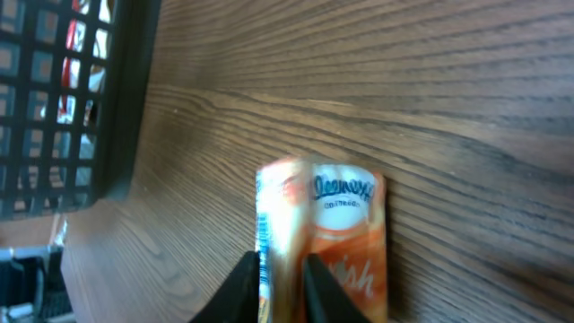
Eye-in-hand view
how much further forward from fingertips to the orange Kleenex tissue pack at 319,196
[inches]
The orange Kleenex tissue pack at 319,196 is 0.6 inches ahead.

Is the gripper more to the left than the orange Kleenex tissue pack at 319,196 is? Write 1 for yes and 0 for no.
1

